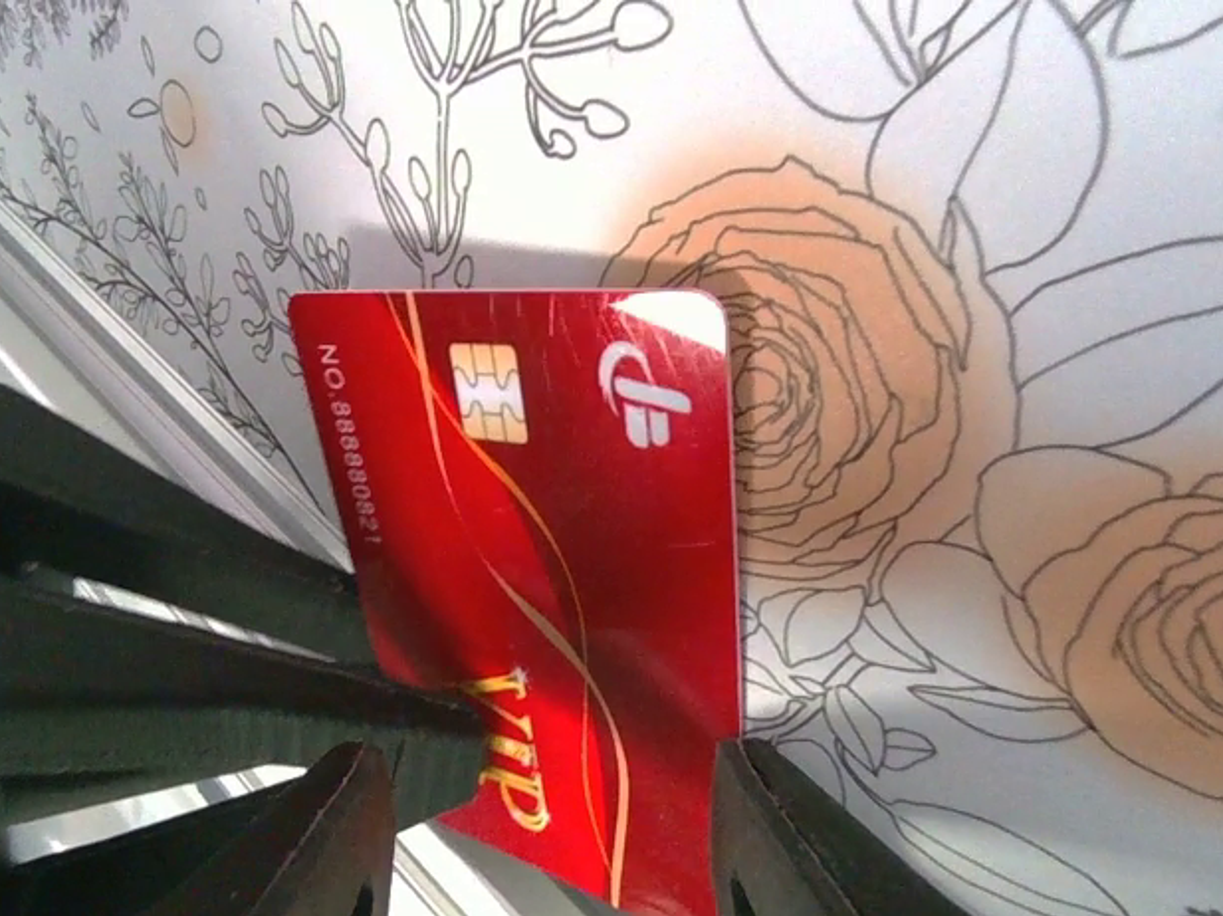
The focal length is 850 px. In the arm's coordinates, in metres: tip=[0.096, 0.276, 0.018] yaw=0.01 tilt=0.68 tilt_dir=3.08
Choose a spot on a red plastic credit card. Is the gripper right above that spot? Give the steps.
Red plastic credit card: at (520, 407)
Spot straight below the gripper: (615, 739)
Gap right in the image ≈ -0.010 m
Gap up in the image ≈ 0.041 m
Image right, in the arm's axes = (cos(yaw), sin(yaw)) = (cos(0.01), sin(0.01)) = (1.000, 0.010)
Image up, in the arm's axes = (-sin(yaw), cos(yaw)) = (-0.010, 1.000)
Move = gap right × image right + gap up × image up = -0.010 × (1.000, 0.010) + 0.041 × (-0.010, 1.000) = (-0.010, 0.041) m
Target = tip + move = (0.096, 0.276) + (-0.010, 0.041) = (0.086, 0.317) m
Distance to move = √((-0.010)² + 0.041²) = 0.042 m
Lined up (within 0.02 m)? 0.042 ≥ 0.02, so no
